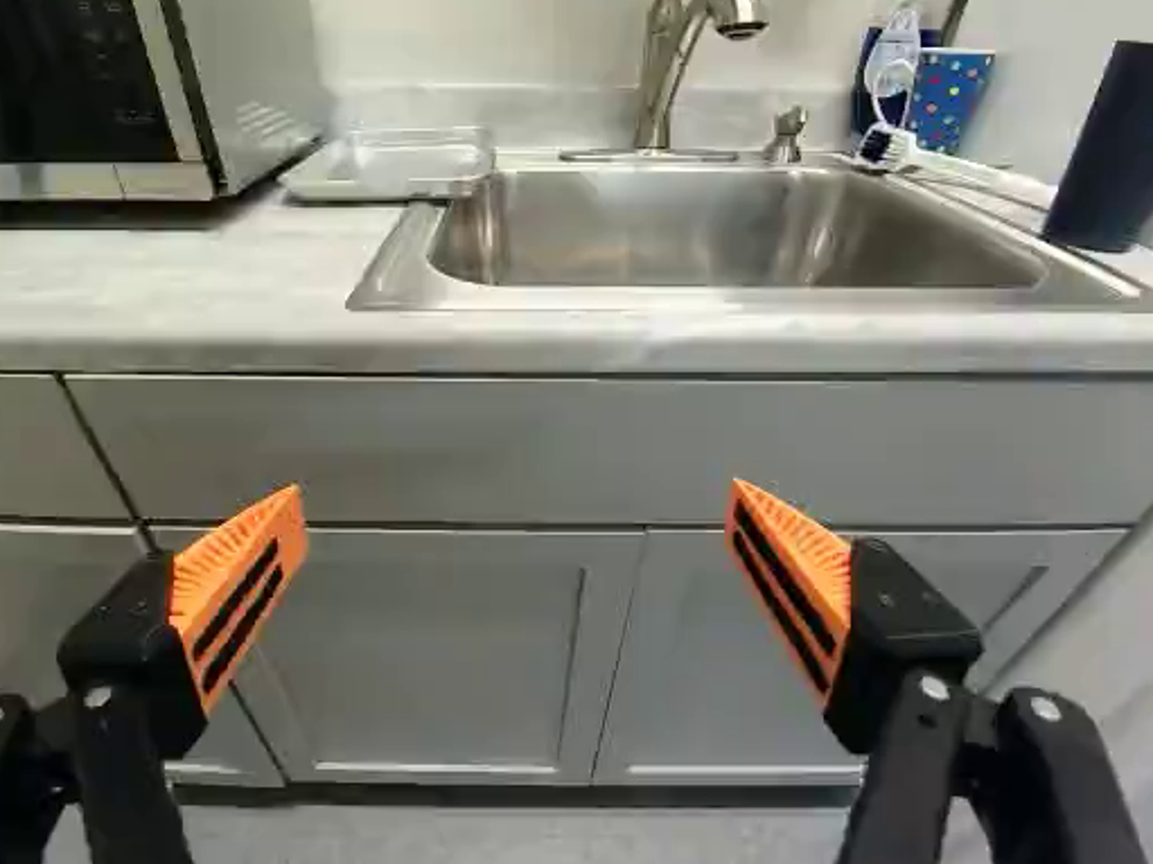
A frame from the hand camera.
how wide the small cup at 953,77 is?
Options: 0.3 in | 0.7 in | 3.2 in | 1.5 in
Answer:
3.2 in
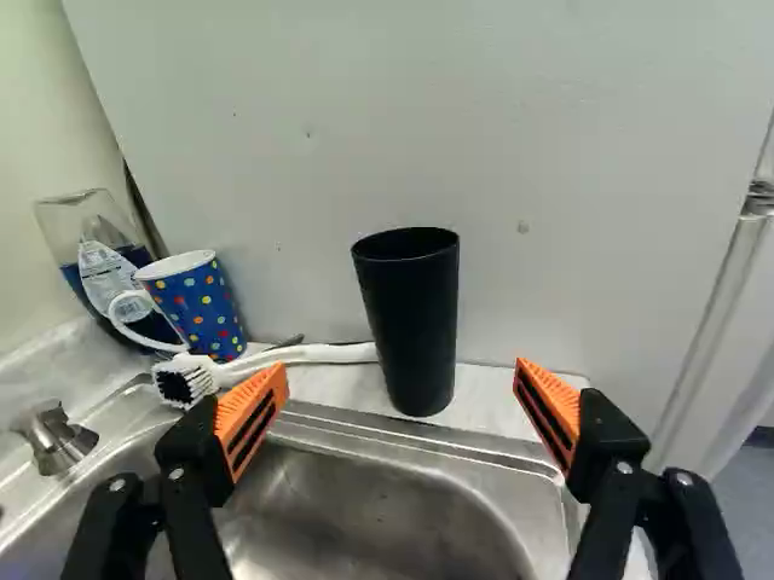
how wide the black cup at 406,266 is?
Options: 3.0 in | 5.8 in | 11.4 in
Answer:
3.0 in
